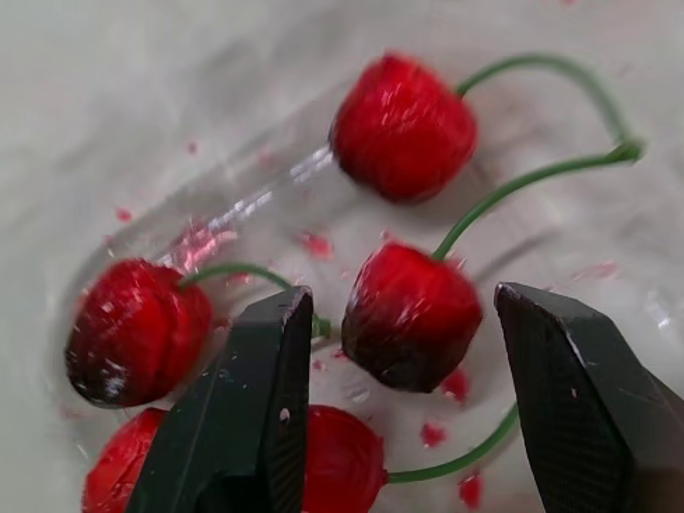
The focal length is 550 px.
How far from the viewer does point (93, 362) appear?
4.35 inches

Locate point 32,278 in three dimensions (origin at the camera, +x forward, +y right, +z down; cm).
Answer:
(13.0, -7.2, 0.5)

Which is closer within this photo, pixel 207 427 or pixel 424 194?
pixel 207 427

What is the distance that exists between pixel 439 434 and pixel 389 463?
0.040 feet

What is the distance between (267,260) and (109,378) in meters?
0.04

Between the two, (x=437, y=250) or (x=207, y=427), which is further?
(x=437, y=250)

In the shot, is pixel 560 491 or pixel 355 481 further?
pixel 355 481

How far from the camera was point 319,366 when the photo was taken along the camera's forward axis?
4.67 inches

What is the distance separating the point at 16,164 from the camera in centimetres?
13.1

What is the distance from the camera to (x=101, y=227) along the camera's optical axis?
12.7 centimetres

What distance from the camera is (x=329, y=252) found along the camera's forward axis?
0.12 meters

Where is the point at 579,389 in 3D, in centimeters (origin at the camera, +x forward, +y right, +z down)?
(6.7, 2.9, 1.6)

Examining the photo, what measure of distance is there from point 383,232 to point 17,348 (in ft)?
0.29

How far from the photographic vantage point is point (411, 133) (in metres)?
0.10

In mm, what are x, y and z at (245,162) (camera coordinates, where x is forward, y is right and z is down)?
(123, -21, -21)

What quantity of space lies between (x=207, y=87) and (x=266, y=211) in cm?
3.1

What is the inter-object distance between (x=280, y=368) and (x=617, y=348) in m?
0.04

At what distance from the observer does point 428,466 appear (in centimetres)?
11.3

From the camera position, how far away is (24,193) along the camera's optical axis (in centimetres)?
13.1

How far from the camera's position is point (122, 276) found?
0.372 feet

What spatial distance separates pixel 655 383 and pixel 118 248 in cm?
10.9
